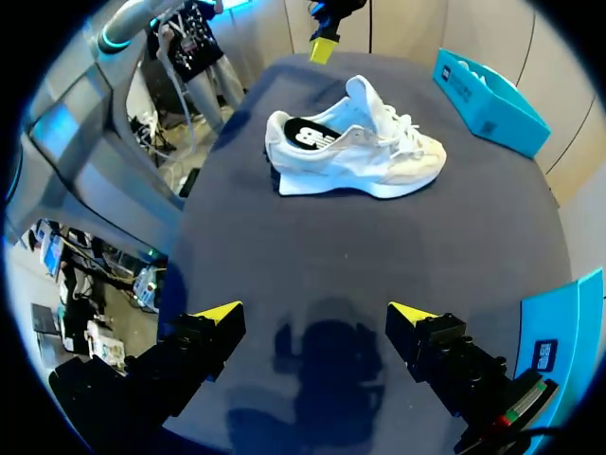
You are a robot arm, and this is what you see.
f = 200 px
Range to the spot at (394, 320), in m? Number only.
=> 0.093
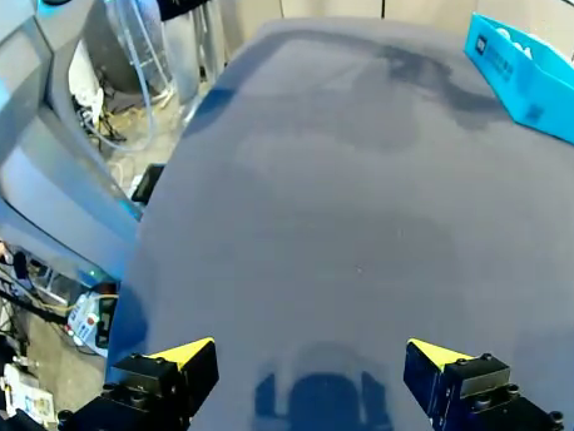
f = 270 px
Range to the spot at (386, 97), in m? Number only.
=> 0.421
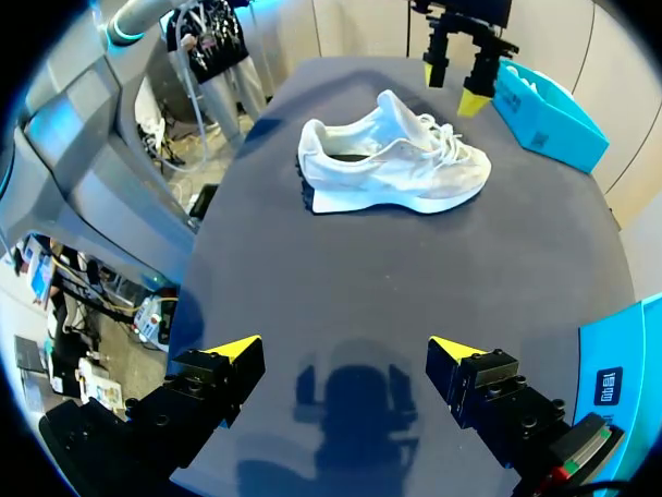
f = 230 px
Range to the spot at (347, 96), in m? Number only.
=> 0.492
